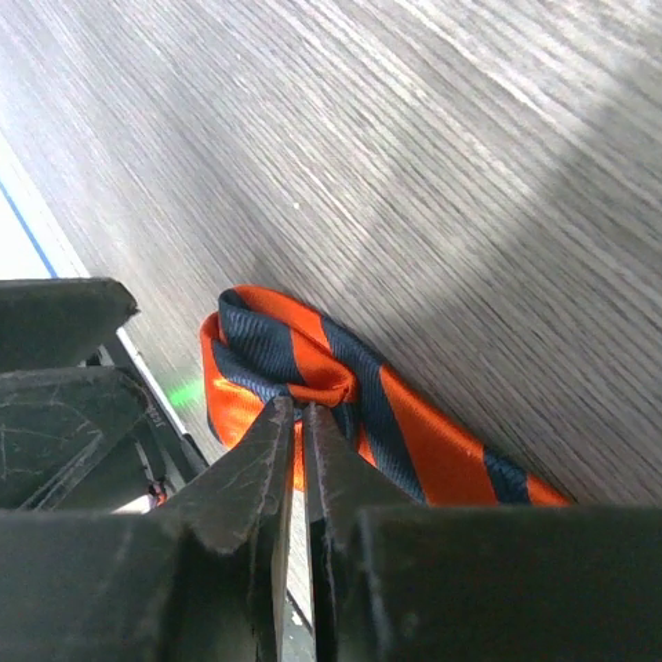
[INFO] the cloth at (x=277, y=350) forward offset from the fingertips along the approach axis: 15 millimeters.
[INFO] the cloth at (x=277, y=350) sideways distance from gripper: Left by 5 millimeters.
